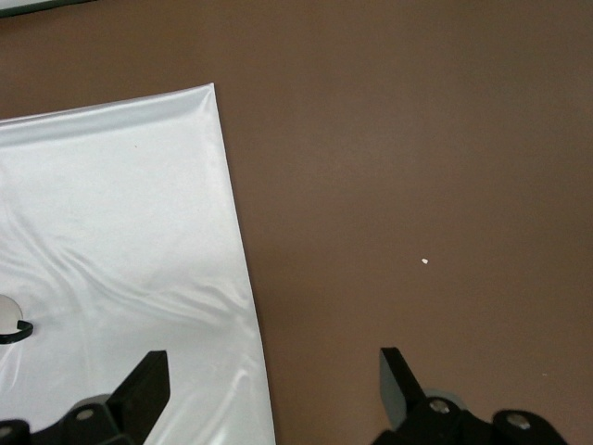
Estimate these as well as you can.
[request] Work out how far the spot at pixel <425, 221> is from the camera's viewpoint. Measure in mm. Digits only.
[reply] 608
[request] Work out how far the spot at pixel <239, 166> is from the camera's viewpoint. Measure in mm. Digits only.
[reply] 603
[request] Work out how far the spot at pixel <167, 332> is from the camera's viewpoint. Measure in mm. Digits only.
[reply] 623
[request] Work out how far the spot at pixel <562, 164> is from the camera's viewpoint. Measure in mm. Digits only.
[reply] 599
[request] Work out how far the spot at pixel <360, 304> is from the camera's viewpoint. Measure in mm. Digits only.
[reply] 619
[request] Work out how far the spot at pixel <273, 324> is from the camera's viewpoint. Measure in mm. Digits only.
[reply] 622
